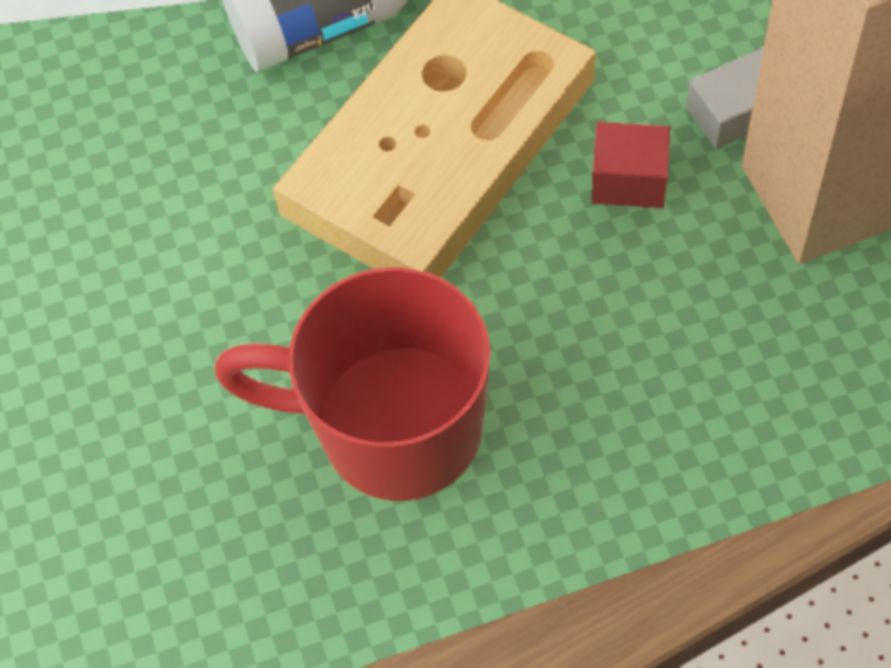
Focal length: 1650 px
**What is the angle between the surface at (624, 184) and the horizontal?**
89 degrees

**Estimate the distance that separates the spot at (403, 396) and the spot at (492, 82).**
15.6 cm

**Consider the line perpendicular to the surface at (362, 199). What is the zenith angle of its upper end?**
0 degrees

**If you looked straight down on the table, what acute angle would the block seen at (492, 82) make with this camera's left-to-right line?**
56 degrees

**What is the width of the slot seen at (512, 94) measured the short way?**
1.5 cm

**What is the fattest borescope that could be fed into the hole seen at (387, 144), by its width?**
0.8 cm

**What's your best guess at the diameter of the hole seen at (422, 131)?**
0.8 cm

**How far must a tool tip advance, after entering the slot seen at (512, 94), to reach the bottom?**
1.2 cm

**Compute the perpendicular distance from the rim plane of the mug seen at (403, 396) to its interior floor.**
5.8 cm

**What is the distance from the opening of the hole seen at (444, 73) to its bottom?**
1.8 cm

